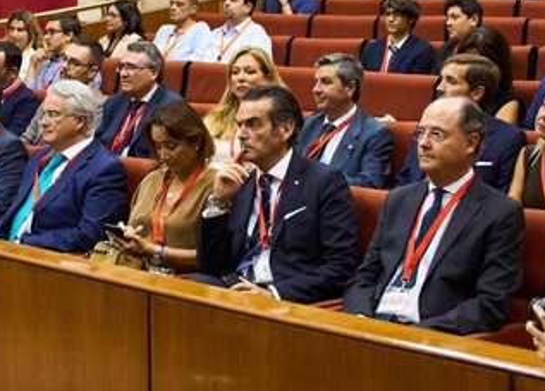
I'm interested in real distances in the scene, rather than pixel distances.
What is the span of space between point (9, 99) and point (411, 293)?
3254 mm

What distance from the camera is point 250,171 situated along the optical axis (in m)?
3.84

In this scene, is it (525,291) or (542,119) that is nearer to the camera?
(525,291)

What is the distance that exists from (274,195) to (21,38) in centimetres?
440

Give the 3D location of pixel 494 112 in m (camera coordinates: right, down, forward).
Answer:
(0.79, -0.30, 5.08)

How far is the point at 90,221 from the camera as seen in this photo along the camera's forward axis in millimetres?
4267

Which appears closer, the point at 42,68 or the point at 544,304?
the point at 544,304

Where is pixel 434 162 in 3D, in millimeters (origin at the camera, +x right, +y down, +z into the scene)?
(381, -78, 3367)

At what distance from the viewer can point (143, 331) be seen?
311cm

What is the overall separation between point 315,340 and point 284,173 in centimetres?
100

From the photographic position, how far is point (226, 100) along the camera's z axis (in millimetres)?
4927

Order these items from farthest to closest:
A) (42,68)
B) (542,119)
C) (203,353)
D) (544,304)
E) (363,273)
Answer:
(42,68), (542,119), (363,273), (203,353), (544,304)

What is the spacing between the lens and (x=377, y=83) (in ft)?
19.5

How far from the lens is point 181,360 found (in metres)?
3.03

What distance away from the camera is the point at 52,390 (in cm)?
335

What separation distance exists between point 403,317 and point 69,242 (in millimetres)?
1282

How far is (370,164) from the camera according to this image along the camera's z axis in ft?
15.3

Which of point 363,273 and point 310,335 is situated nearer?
point 310,335

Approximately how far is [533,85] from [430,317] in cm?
276

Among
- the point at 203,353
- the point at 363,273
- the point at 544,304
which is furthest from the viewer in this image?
the point at 363,273

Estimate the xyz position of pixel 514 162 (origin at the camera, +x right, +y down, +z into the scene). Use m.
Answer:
(0.76, -0.10, 4.47)

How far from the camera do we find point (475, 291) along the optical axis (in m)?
3.31

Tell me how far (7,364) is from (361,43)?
3.99 m
